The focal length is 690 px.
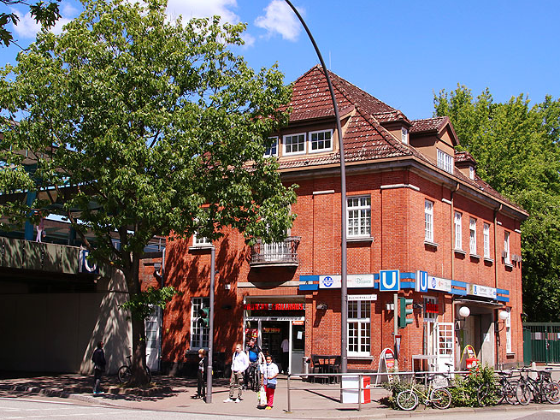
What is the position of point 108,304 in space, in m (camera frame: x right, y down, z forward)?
(-7.39, 4.04, 29.95)

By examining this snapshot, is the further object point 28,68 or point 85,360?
point 85,360

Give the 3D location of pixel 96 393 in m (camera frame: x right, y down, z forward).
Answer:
(-5.81, 5.81, 22.06)

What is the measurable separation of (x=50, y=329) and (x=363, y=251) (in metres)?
15.2

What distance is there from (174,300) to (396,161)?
11.3m

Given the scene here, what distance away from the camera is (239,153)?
70.1 feet

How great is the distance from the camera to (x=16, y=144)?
20803 millimetres

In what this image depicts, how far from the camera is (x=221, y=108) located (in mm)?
21293

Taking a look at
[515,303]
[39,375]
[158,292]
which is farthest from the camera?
[515,303]

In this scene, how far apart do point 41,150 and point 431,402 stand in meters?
13.7

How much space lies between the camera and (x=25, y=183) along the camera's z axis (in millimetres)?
20283

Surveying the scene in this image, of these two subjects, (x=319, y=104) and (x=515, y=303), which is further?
(x=515, y=303)

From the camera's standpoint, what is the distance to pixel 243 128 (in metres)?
20.8

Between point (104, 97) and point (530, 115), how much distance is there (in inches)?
1260

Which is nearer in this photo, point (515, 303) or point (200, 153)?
point (200, 153)

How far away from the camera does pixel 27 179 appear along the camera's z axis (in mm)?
20249

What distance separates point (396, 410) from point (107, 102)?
37.6 ft

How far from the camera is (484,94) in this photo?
45.1m

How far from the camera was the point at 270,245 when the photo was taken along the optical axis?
87.1 ft

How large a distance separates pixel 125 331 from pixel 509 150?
81.4 ft

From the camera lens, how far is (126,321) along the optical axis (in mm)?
30246

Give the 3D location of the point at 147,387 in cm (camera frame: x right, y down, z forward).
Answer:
(-438, 585, 2308)

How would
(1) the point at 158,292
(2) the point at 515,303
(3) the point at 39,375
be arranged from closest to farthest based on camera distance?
(1) the point at 158,292 → (3) the point at 39,375 → (2) the point at 515,303
